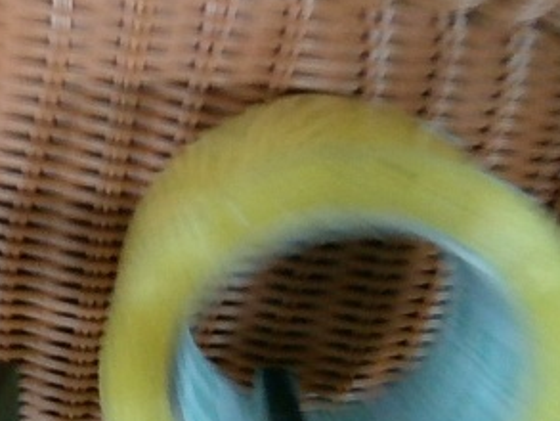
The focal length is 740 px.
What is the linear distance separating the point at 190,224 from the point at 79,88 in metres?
0.06

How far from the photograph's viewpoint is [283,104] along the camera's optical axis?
0.650 feet

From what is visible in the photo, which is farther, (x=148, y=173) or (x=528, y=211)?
(x=148, y=173)

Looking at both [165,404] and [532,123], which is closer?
[165,404]

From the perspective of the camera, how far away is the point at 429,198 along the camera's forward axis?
0.16 m

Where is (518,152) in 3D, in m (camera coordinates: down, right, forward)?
(-0.018, 0.071, 0.232)

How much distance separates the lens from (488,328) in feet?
0.66

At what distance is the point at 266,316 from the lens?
0.23m

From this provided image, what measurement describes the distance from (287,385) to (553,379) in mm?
70

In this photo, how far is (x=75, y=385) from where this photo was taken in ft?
0.75

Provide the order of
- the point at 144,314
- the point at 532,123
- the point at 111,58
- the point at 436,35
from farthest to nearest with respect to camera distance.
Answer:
the point at 532,123
the point at 436,35
the point at 111,58
the point at 144,314

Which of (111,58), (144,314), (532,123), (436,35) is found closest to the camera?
(144,314)

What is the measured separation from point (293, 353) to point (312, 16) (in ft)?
0.34

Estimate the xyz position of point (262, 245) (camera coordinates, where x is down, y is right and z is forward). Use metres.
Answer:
(0.007, -0.004, 0.164)

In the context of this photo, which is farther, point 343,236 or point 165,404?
point 343,236

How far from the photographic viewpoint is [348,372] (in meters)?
0.25

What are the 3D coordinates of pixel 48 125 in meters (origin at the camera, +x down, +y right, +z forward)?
(-0.023, -0.062, 0.191)

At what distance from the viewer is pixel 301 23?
0.647ft

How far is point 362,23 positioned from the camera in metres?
0.20

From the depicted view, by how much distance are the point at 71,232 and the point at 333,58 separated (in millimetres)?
88

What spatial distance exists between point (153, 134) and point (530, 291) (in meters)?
0.10

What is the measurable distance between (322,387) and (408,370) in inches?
1.12

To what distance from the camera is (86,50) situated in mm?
186
